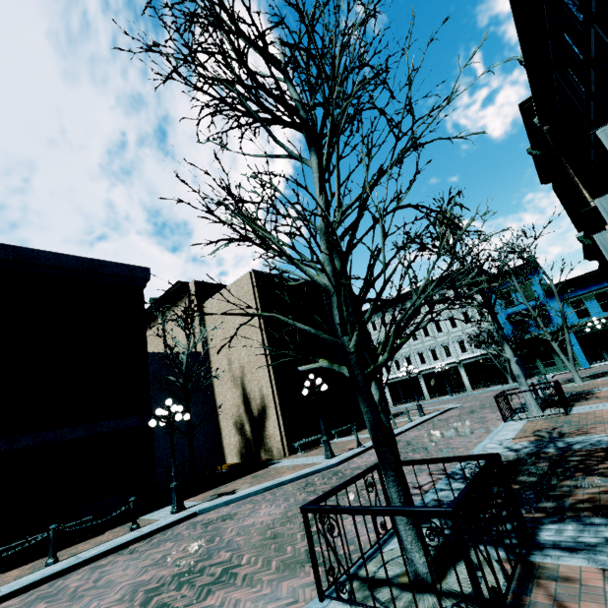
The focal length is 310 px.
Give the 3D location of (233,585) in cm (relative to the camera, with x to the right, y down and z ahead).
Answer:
(-113, 452, 509)

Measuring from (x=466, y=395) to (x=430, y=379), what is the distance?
639 centimetres

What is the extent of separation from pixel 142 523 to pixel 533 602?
1119 centimetres

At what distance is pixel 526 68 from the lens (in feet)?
42.7

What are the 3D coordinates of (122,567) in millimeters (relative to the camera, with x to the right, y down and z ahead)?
(-4089, 5923, 7143)

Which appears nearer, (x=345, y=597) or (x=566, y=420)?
(x=345, y=597)

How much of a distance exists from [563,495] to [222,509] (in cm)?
914

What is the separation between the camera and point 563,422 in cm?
1013

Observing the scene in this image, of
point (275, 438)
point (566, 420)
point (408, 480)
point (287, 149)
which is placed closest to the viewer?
point (287, 149)

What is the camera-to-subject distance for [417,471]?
9007 millimetres

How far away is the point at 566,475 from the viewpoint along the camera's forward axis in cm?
591

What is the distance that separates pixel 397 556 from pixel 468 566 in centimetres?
201

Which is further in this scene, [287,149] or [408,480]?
[408,480]

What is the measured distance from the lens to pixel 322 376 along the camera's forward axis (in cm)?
2247

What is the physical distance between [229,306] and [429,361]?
26.9 meters

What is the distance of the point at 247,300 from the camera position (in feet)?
69.5

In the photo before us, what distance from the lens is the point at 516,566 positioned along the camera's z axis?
3.52 metres

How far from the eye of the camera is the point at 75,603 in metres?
5.86

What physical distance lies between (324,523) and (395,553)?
1486 millimetres

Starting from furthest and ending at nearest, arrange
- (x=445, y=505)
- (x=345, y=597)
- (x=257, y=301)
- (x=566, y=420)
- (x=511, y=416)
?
(x=257, y=301) > (x=511, y=416) > (x=566, y=420) > (x=445, y=505) > (x=345, y=597)

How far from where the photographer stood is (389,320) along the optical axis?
4242cm

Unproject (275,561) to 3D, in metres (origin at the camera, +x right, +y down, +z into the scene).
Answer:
(-0.50, 4.53, 5.58)

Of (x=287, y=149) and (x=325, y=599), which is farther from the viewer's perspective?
(x=287, y=149)
